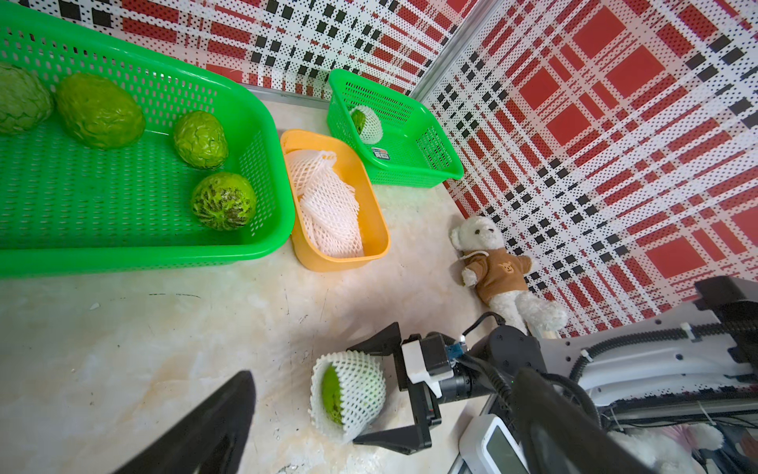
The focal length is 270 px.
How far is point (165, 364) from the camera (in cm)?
27.3
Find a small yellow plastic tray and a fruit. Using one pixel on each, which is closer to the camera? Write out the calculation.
Small yellow plastic tray: at (296, 139), depth ≈ 47.0 cm
Fruit: at (104, 117), depth ≈ 29.0 cm
Compare the depths: 29.0 < 47.0
Closer to the camera: fruit
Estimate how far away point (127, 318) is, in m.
0.27
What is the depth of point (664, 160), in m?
0.57
